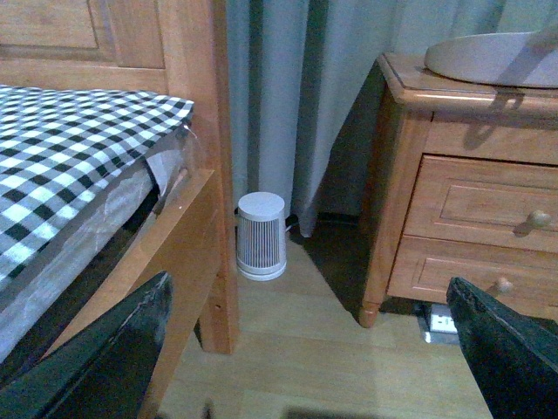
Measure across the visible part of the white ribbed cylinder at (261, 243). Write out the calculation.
Actual size ≈ 22.5 cm
Edge pixels: (261, 192), (261, 280)
Size in the image = 280 − 192 = 88 px
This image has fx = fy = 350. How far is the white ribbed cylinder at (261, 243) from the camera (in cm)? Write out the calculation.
Depth = focal length × actual size / size in the image = 350 × 22.5 / 88 = 89.5 cm
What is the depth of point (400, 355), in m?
0.71
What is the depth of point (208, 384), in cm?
65.8
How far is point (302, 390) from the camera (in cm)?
65.2
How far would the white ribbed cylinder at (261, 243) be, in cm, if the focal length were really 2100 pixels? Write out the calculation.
Depth = focal length × actual size / size in the image = 2100 × 22.5 / 88 = 536.9 cm
